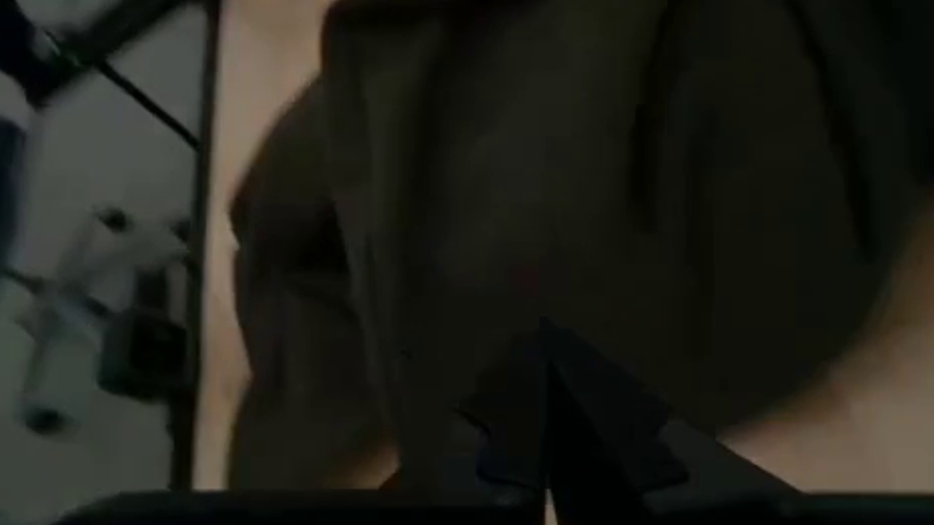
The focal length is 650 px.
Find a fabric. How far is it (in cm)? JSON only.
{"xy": [650, 91], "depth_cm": 22.7}
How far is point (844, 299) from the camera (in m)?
0.21
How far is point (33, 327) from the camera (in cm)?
190.0
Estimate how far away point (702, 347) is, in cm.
23.6
